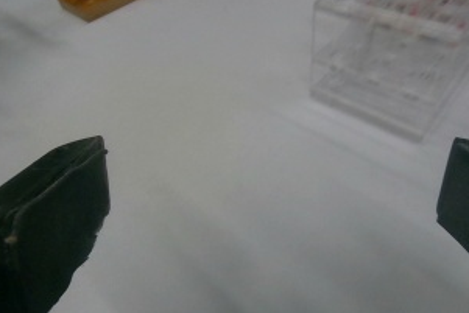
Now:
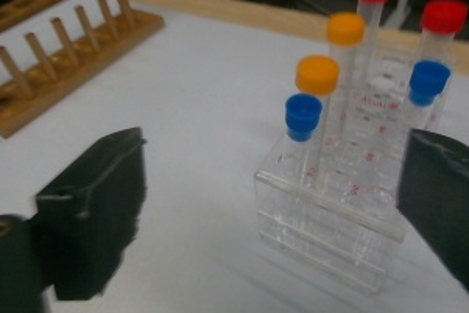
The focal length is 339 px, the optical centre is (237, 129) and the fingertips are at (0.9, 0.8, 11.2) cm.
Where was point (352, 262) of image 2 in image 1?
[404, 109]
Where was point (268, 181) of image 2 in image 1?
[329, 8]
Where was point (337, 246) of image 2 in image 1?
[392, 86]
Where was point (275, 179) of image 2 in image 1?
[336, 4]
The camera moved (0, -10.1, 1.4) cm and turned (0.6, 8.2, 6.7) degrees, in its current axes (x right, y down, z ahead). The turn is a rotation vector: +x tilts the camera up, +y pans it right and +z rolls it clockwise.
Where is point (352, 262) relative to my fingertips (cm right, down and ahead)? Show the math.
Same point in image 1: (404, 109)
Lens distortion: small
Corrected for the turn = (404, 109) rotated by (-0.6, -8.2, -6.7) degrees = (344, 98)
Shift in y = 98 − 262 = -164 px
Pixels from centre = 98 − 129 = -31 px
Depth = (focal length × move down − pixels from centre × move ahead) ÷ shift = (339 × (-10.1) − (-31) × 1.4) ÷ (-164) = (-3423.9 − (-43.4)) ÷ (-164) = -3380.5 ÷ (-164) = 20.6 cm
Right of the camera = (x − centre x) × depth ÷ focal length = (352 − 237) × 20.6 ÷ 339 = 7.0 cm
Down from the camera = (y − centre y) × depth ÷ focal length = (262 − 129) × 20.6 ÷ 339 = 8.1 cm
From the fingertips = (right, down, depth) − fingertips = (7.0, 8.1, 20.6) − (0.9, 0.8, 11.2) = (6.1, 7.3, 9.4) cm
Is that point where the fingertips would close? no
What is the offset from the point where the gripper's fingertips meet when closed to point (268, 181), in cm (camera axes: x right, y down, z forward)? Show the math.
Same point in image 1: (329, 8)
Lens distortion: small
Corrected for the turn = (329, 8) rotated by (-0.6, -8.2, -6.7) degrees = (264, 8)
Shift in y = 8 − 181 = -173 px
Pixels from centre = 8 − 129 = -121 px
Depth = (focal length × move down − pixels from centre × move ahead) ÷ shift = (339 × (-10.1) − (-121) × 1.4) ÷ (-173) = (-3423.9 − (-169.4)) ÷ (-173) = -3254.5 ÷ (-173) = 18.8 cm
Right of the camera = (x − centre x) × depth ÷ focal length = (268 − 237) × 18.8 ÷ 339 = 1.7 cm
Down from the camera = (y − centre y) × depth ÷ focal length = (181 − 129) × 18.8 ÷ 339 = 2.9 cm
From the fingertips = (right, down, depth) − fingertips = (1.7, 2.9, 18.8) − (0.9, 0.8, 11.2) = (0.8, 2.1, 7.6) cm
Is that point where the fingertips would close? no
